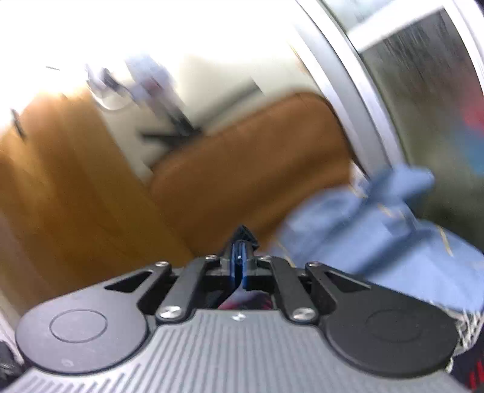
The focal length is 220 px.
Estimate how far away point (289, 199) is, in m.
0.344
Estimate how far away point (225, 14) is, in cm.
28.8
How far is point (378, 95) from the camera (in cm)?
22.8
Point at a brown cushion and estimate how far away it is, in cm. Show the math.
Position in the image: (249, 173)
Edges: (228, 127), (279, 223)
Size in the image = √((279 − 228)² + (223 − 127)²) = 109 px
True size ≈ 17.1 cm
Depth = focal length × true size ÷ size in the image = 220 × 17.1 ÷ 109 = 34.5 cm
